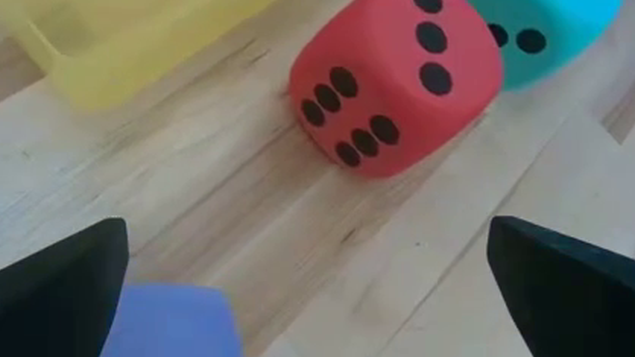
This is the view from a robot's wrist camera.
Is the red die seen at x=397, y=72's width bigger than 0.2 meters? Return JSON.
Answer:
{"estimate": false}
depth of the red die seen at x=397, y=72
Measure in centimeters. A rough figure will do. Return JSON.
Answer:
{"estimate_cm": 21}
